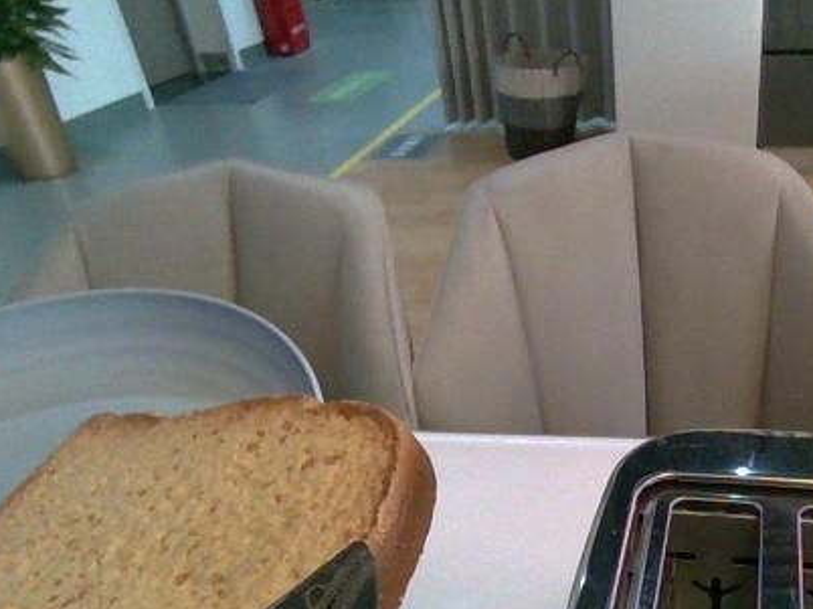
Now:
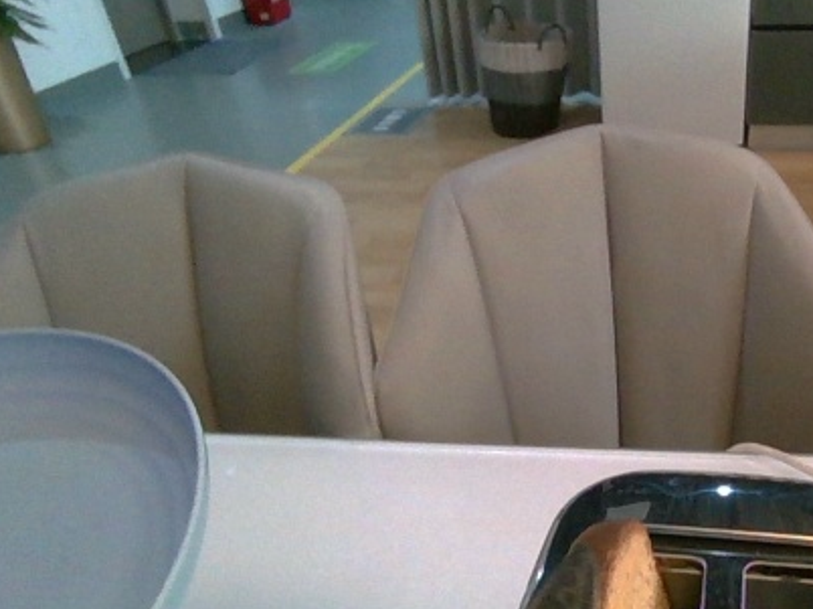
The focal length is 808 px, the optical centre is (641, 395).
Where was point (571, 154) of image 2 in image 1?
[601, 157]
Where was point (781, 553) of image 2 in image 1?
out of view
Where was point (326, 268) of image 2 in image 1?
[365, 266]
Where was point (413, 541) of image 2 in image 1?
[455, 524]
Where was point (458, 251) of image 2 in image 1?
[492, 251]
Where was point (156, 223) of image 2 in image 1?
[200, 226]
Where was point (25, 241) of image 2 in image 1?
[74, 244]
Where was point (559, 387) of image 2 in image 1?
[589, 385]
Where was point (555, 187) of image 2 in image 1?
[586, 189]
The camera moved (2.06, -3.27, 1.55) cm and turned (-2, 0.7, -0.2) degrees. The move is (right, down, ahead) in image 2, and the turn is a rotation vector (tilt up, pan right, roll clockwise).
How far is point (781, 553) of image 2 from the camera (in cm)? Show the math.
In image 1: out of view, so can't triangulate
Estimated depth ≈ 32.6 cm
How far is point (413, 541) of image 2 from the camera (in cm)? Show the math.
In image 1: (455, 524)
Lens distortion: small
With the camera's turn undone = (455, 524) rotated by (2, -0.7, 0.2) degrees = (445, 495)
Shift in y = 495 − 541 = -46 px
Pixels from centre = 495 − 395 = 100 px
Depth = (focal length × move down − pixels from centre × move ahead) / shift = (808 × (-3.27) − 100 × 1.55) / (-46) = (-2642.16 − 155) / (-46) = -2797.16 / (-46) = 60.8 cm
